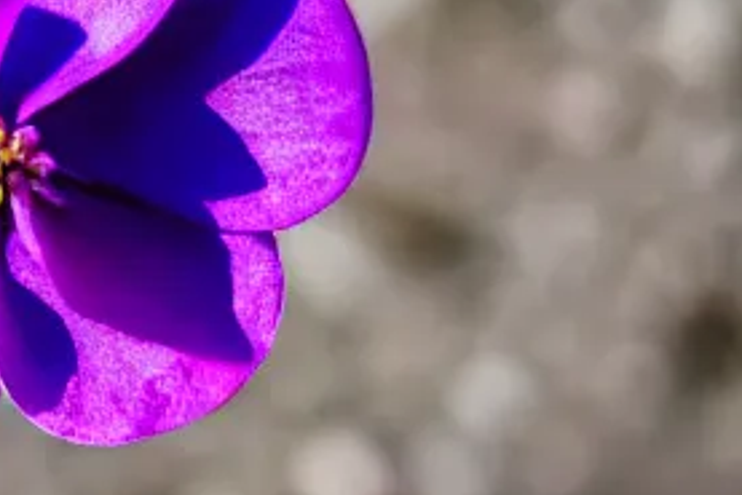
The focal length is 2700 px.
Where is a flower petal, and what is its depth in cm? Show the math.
Position in the image: (231, 94)
Opposite edges: (97, 183), (346, 6)
Span in the image = √((346 − 97)² + (183 − 6)²) = 305 px
Real span ≈ 1.1 cm
Depth = focal length × real span / span in the image = 2700 × 1.1 / 305 = 9.7 cm
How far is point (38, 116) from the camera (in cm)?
10.3
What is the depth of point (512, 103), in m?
0.18
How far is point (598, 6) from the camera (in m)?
0.18
